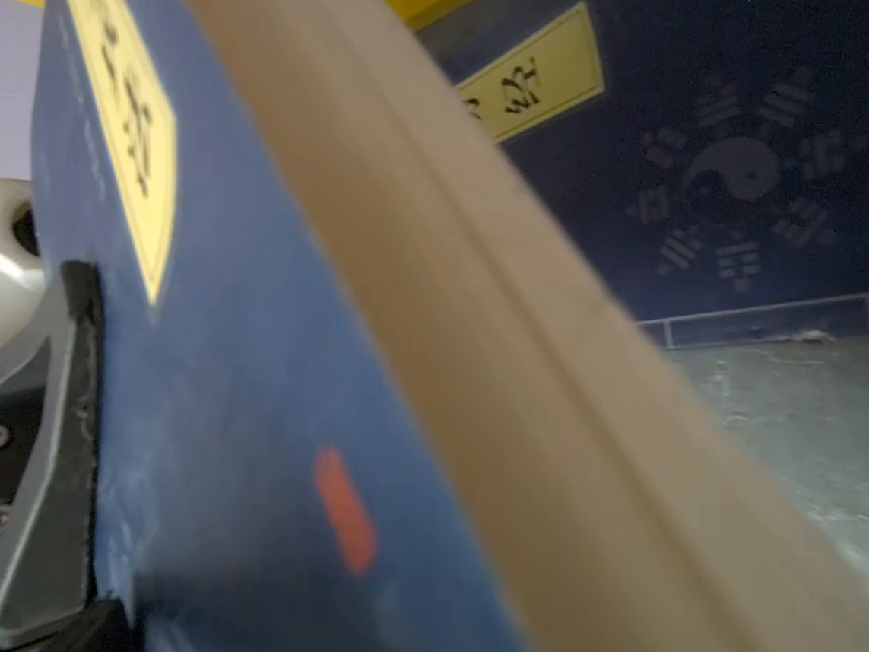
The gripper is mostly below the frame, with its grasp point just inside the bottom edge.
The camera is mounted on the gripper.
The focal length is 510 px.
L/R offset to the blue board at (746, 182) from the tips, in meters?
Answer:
Right 0.113 meters.
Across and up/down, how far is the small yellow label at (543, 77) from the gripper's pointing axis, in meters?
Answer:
Right 0.070 meters and up 0.082 meters.
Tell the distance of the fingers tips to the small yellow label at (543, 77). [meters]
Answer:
Approximately 0.188 meters.
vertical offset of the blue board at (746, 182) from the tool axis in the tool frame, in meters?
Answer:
Up 0.057 meters.
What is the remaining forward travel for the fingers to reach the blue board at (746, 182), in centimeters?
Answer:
Approximately 9.0 centimeters.
